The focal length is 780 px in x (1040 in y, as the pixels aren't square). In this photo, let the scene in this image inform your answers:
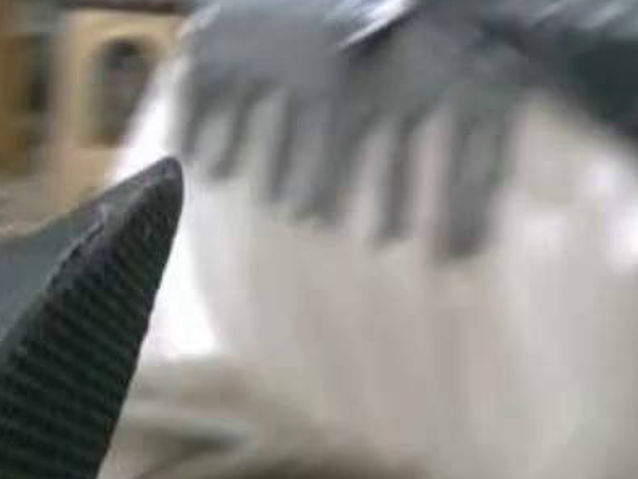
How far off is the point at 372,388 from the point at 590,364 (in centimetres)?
20.5

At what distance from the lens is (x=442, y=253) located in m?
0.552

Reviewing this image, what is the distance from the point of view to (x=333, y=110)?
2.124 feet

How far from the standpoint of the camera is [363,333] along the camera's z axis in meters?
0.622

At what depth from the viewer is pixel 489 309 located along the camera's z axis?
1.710 ft

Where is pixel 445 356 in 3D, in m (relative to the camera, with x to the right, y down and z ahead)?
(0.091, 0.062, 0.554)

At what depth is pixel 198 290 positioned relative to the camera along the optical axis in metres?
0.790

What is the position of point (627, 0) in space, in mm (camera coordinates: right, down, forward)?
(196, -114, 470)

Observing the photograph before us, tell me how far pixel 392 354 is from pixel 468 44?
7.24 inches

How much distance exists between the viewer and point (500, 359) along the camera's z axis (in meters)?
0.512

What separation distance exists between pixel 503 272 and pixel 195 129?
1.282 ft

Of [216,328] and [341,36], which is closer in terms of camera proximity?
[341,36]

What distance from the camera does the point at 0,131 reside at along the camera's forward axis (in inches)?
92.24

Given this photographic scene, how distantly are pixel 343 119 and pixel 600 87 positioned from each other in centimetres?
23.6

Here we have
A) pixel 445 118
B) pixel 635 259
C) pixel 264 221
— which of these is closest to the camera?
pixel 635 259

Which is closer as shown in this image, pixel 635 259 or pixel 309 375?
pixel 635 259

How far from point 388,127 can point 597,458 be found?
0.798 ft

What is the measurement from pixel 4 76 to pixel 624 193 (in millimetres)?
2178

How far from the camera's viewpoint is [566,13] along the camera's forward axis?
0.495m

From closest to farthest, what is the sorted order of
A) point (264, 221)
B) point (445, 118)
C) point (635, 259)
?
point (635, 259), point (445, 118), point (264, 221)

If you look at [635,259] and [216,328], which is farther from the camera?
[216,328]

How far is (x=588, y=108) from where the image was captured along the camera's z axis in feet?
1.517

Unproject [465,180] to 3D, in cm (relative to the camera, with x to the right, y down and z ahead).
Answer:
(10.2, -3.0, 53.8)
